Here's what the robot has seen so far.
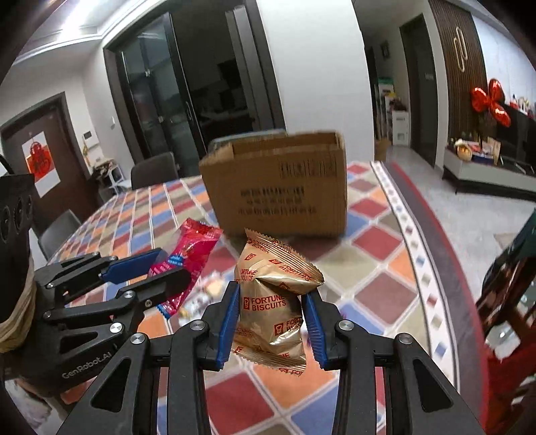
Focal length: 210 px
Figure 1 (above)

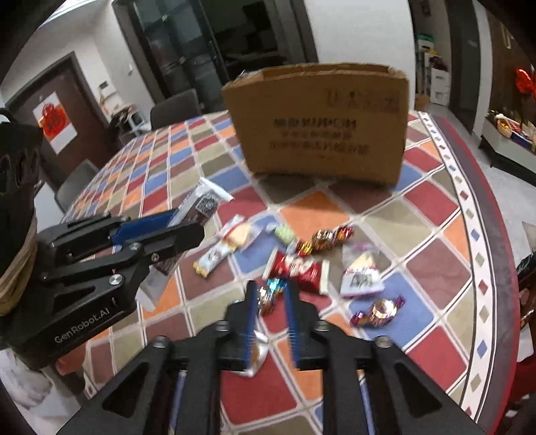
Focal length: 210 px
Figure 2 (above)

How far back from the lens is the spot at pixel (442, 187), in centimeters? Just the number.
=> 22.4
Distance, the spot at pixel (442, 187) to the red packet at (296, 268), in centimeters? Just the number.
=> 25.3
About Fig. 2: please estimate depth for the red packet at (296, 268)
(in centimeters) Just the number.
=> 19.4
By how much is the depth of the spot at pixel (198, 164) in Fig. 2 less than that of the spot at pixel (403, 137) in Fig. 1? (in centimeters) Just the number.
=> 220.5
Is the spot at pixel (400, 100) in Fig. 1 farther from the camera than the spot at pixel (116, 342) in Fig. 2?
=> yes
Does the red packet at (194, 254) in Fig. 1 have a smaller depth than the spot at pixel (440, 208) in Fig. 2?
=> yes
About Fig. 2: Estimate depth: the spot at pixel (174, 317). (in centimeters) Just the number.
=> 20.9
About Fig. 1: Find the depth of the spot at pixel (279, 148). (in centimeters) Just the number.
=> 40.2
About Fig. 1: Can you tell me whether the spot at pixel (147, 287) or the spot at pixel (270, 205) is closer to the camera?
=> spot at pixel (147, 287)
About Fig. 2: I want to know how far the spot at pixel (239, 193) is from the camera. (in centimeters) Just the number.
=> 31.4
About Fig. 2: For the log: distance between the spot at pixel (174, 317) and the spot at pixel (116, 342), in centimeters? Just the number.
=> 12.0
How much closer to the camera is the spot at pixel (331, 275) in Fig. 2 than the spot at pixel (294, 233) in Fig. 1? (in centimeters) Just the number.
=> 15.1
